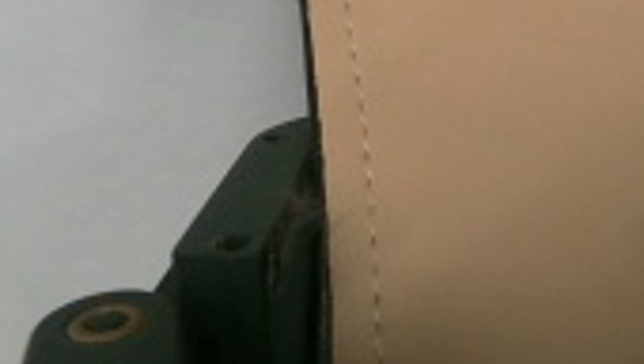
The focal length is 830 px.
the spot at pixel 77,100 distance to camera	14cm.
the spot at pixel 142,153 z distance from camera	14cm.
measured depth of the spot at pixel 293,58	13cm.
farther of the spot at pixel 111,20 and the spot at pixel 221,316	The spot at pixel 111,20.
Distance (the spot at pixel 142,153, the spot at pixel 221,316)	7cm.
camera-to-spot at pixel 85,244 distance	14cm.
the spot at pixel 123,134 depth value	14cm.
